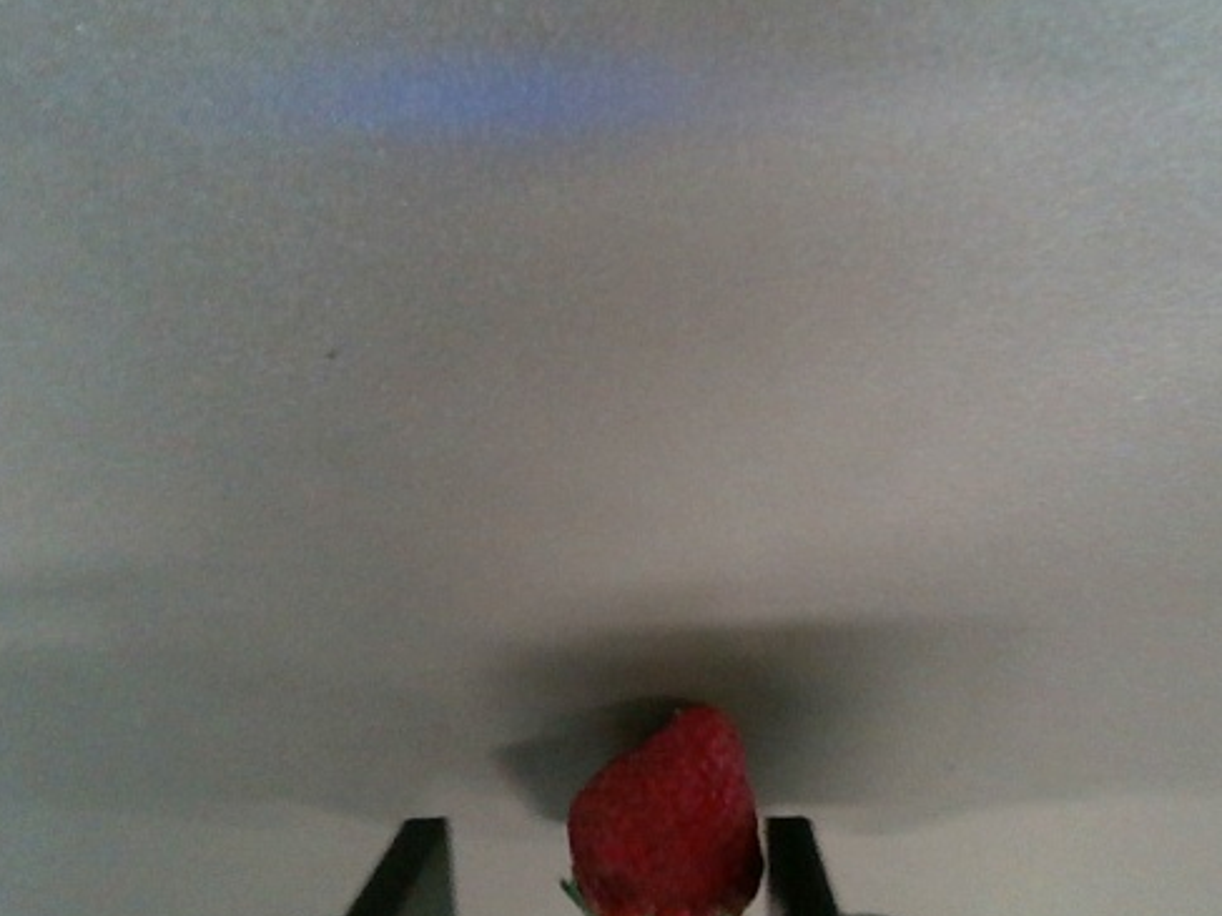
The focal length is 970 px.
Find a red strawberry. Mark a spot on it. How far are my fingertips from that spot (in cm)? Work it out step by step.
Where the fingertips would meet: pixel (607, 864), depth ≈ 16.4 cm
Red strawberry: pixel (668, 864), depth ≈ 14.1 cm
Ahead = object depth - fingertip depth = 14.1 - 16.4 = -2.3 cm
Right of the fingertips ≈ 1.0 cm
Down from the fingertips ≈ -0.8 cm
Total distance = √(ahead² + right² + down²) = √((-2.3)² + 1.0² + (-0.8)²) = 2.6 cm
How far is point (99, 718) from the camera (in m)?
0.17
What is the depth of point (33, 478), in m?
0.14
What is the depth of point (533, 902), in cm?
18.9
